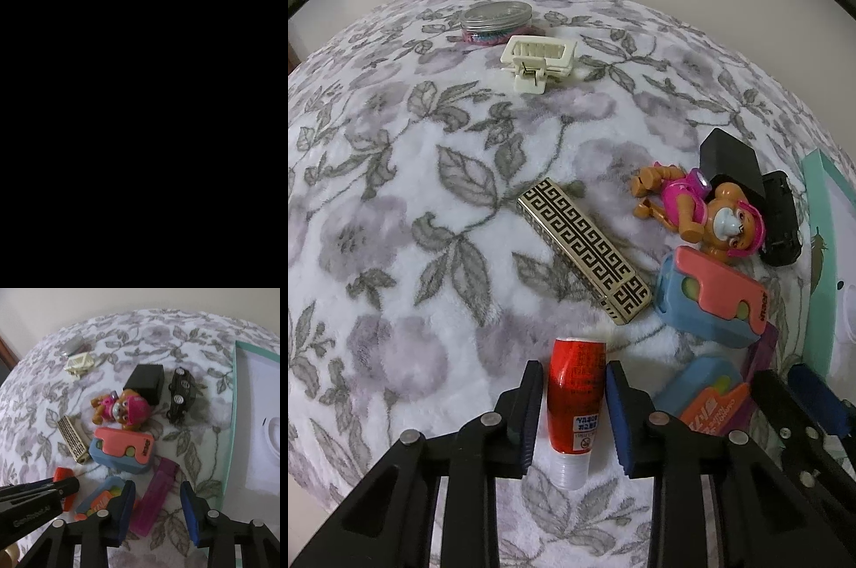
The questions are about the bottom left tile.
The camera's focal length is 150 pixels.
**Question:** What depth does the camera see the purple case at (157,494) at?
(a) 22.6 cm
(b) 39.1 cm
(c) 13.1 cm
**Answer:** (c) 13.1 cm

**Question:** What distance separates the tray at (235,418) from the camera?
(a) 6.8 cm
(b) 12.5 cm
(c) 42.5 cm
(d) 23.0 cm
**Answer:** (b) 12.5 cm

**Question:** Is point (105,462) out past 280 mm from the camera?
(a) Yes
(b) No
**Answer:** (b) No

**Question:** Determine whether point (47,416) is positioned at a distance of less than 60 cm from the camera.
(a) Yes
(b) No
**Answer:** (a) Yes

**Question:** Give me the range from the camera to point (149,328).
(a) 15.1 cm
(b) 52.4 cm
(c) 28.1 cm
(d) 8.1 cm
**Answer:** (c) 28.1 cm

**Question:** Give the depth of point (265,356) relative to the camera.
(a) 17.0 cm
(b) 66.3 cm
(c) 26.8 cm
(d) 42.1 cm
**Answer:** (a) 17.0 cm

